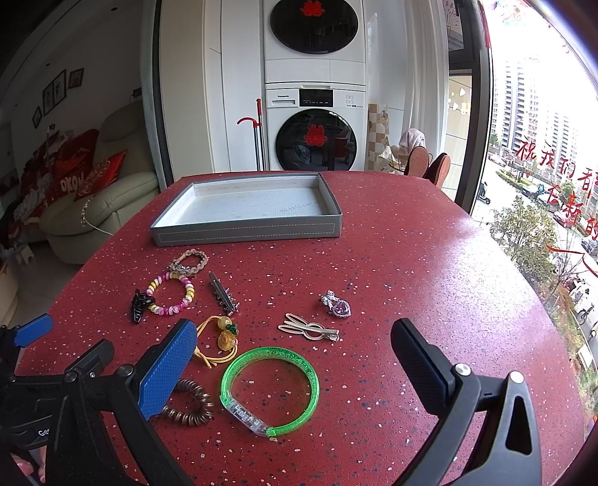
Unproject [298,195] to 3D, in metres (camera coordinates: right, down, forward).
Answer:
(0.012, -0.122, 0.458)

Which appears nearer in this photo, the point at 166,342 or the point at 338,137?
the point at 166,342

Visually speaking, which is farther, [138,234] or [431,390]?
[138,234]

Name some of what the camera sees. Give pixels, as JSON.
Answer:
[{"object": "green bangle", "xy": [270, 389]}]

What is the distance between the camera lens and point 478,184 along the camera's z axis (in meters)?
0.862

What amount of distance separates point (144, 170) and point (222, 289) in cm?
140.4

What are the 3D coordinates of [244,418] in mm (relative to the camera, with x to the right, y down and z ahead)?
(-33, 113, 127)

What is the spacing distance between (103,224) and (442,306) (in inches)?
50.43

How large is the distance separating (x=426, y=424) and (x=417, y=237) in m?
0.283

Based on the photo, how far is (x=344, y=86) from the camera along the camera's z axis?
3.438ft

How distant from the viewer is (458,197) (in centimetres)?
97.4

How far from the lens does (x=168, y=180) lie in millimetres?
1156

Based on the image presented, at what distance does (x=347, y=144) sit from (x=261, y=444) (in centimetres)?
144.6

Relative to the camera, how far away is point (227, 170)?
136.2cm

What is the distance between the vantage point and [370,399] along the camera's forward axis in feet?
0.485

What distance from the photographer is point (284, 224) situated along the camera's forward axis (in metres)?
0.315

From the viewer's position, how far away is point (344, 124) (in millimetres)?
1192

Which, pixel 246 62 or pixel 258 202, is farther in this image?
pixel 246 62
